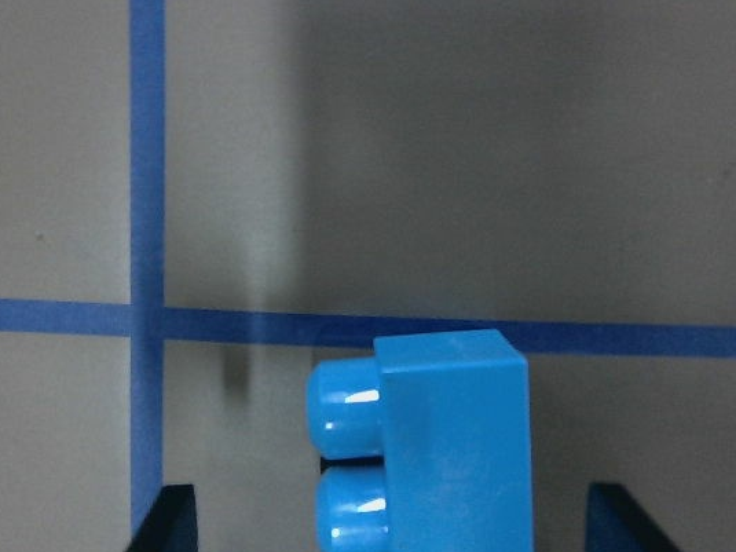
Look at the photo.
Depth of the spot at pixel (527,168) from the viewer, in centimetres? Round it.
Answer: Around 19 centimetres.
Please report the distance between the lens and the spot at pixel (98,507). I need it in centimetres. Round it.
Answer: 20 centimetres from the camera.
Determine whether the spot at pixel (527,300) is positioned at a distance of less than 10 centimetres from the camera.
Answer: Nope.
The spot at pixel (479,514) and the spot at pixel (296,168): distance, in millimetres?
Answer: approx 108 millimetres
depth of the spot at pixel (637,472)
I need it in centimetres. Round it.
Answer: 20 centimetres.
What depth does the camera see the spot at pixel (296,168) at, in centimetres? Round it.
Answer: Close to 18 centimetres.
